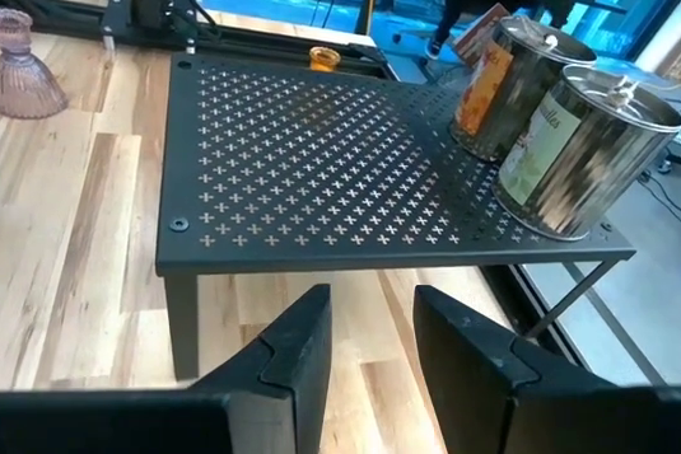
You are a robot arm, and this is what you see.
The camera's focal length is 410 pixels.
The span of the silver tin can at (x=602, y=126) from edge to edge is 7.1 centimeters.
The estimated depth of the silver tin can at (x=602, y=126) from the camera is 23.0 centimeters.
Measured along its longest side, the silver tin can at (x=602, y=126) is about 10.9 centimeters.
